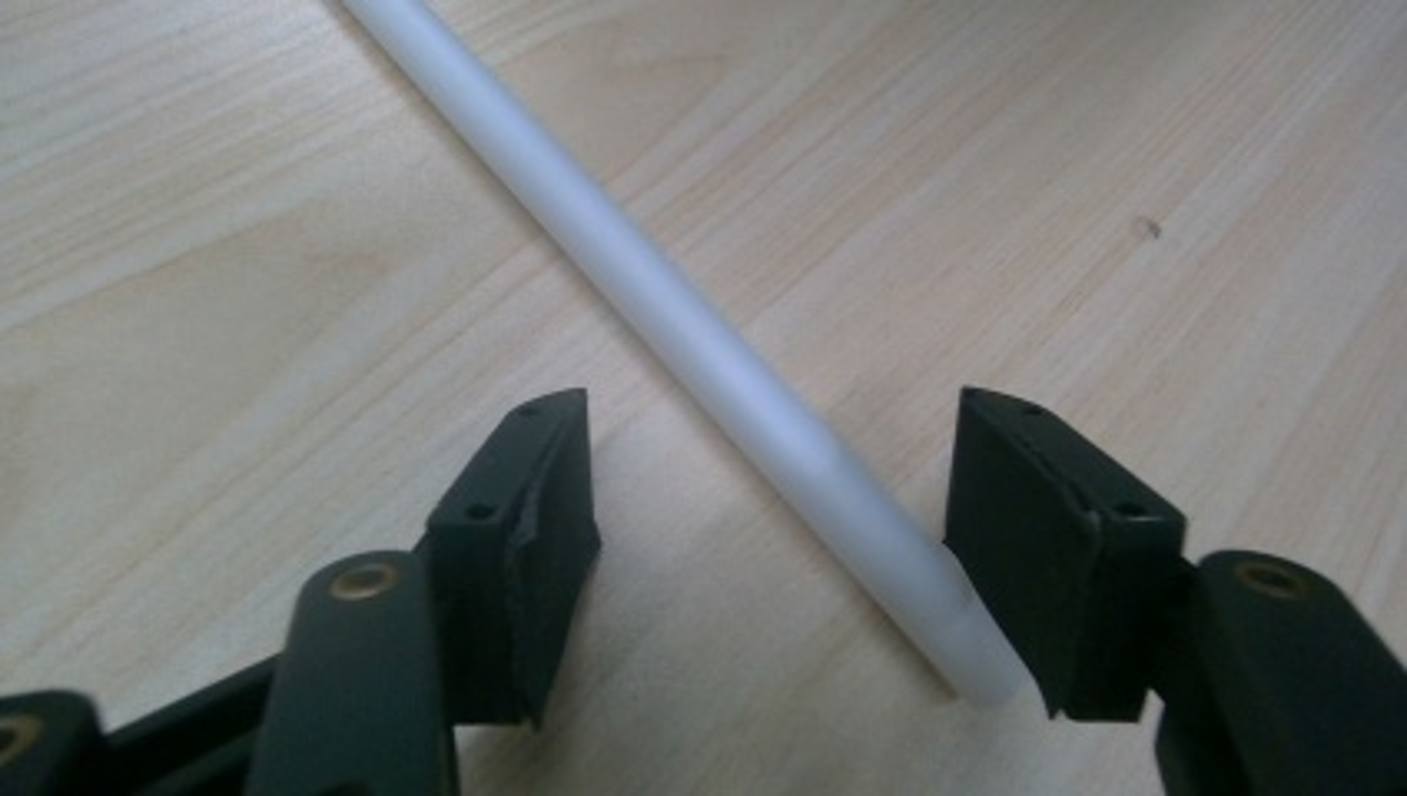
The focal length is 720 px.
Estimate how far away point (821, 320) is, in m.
0.13
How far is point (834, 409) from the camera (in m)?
0.12
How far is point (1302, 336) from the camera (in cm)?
14.3
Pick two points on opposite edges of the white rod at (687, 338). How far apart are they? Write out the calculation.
True size ≈ 1.2 cm
Opposite edges: (665, 359), (717, 313)
Apparent size = √((717 - 665)² + (359 - 313)²) = 69 px
